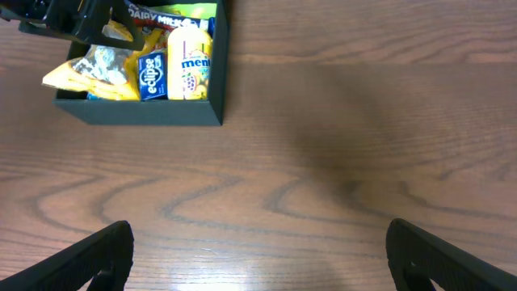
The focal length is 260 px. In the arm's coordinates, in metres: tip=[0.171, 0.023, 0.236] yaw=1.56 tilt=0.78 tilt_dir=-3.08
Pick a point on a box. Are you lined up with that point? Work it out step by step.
Box: pixel (153, 112)
Where the gripper would land if it went straight down: (269, 240)
Error right in the image ≈ -0.149 m
Error up in the image ≈ 0.154 m
Image right, in the arm's axes = (cos(yaw), sin(yaw)) = (cos(1.56), sin(1.56)) = (0.011, 1.000)
Image up, in the arm's axes = (-sin(yaw), cos(yaw)) = (-1.000, 0.011)
Move = error right · image right + error up · image up = -0.149 · (0.011, 1.000) + 0.154 · (-1.000, 0.011) = (-0.156, -0.147) m
New position = tip + move = (0.171, 0.023) + (-0.156, -0.147) = (0.015, -0.124) m
Length of the move = √((-0.156)² + (-0.147)²) = 0.214 m
Lined up (within 0.02 m)? 0.214 ≥ 0.02, so no
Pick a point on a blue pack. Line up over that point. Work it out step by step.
Blue pack: pixel (151, 61)
Where the gripper would land if it went straight down: (269, 240)
Error right in the image ≈ -0.157 m
Error up in the image ≈ 0.226 m
Image right, in the arm's axes = (cos(yaw), sin(yaw)) = (cos(1.56), sin(1.56)) = (0.011, 1.000)
Image up, in the arm's axes = (-sin(yaw), cos(yaw)) = (-1.000, 0.011)
Move = error right · image right + error up · image up = -0.157 · (0.011, 1.000) + 0.226 · (-1.000, 0.011) = (-0.228, -0.155) m
New position = tip + move = (0.171, 0.023) + (-0.228, -0.155) = (-0.057, -0.132) m
Length of the move = √((-0.228)² + (-0.155)²) = 0.276 m
Lined up before moving (within 0.02 m)? 0.276 ≥ 0.02, so no
